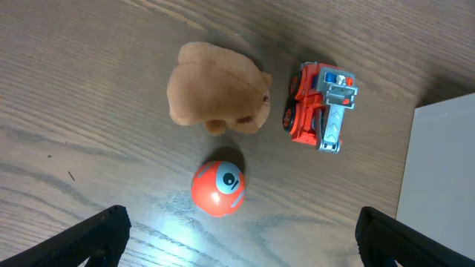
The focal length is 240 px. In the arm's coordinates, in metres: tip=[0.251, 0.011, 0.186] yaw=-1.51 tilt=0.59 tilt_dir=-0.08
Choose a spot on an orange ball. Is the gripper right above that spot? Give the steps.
Orange ball: at (219, 188)
Going straight down, the gripper lands at: (224, 186)
Offset right in the picture ≈ -0.005 m
Offset up in the picture ≈ -0.002 m
Picture right, in the arm's axes = (cos(yaw), sin(yaw)) = (cos(-1.51), sin(-1.51)) = (0.061, -0.998)
Picture up, in the arm's axes = (-sin(yaw), cos(yaw)) = (0.998, 0.061)
Move = offset right × picture right + offset up × picture up = -0.005 × (0.061, -0.998) + (-0.002) × (0.998, 0.061) = (-0.002, 0.005) m
New position = tip + move = (0.251, 0.011) + (-0.002, 0.005) = (0.249, 0.016) m
Length of the move = √((-0.002)² + 0.005²) = 0.005 m
Lined up (within 0.02 m)? 0.005 < 0.02, so yes
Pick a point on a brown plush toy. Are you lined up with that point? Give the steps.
Brown plush toy: at (219, 96)
Going straight down, the gripper lands at: (224, 186)
Offset right in the picture ≈ -0.007 m
Offset up in the picture ≈ 0.082 m
Picture right, in the arm's axes = (cos(yaw), sin(yaw)) = (cos(-1.51), sin(-1.51)) = (0.061, -0.998)
Picture up, in the arm's axes = (-sin(yaw), cos(yaw)) = (0.998, 0.061)
Move = offset right × picture right + offset up × picture up = -0.007 × (0.061, -0.998) + 0.082 × (0.998, 0.061) = (0.081, 0.012) m
New position = tip + move = (0.251, 0.011) + (0.081, 0.012) = (0.332, 0.023) m
Length of the move = √(0.081² + 0.012²) = 0.082 m
Lined up (within 0.02 m)? 0.082 ≥ 0.02, so no
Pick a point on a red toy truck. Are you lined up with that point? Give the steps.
Red toy truck: at (319, 106)
Going straight down, the gripper lands at: (224, 186)
Offset right in the picture ≈ 0.093 m
Offset up in the picture ≈ 0.079 m
Picture right, in the arm's axes = (cos(yaw), sin(yaw)) = (cos(-1.51), sin(-1.51)) = (0.061, -0.998)
Picture up, in the arm's axes = (-sin(yaw), cos(yaw)) = (0.998, 0.061)
Move = offset right × picture right + offset up × picture up = 0.093 × (0.061, -0.998) + 0.079 × (0.998, 0.061) = (0.085, -0.088) m
New position = tip + move = (0.251, 0.011) + (0.085, -0.088) = (0.336, -0.077) m
Length of the move = √(0.085² + (-0.088)²) = 0.122 m
Lined up (within 0.02 m)? 0.122 ≥ 0.02, so no
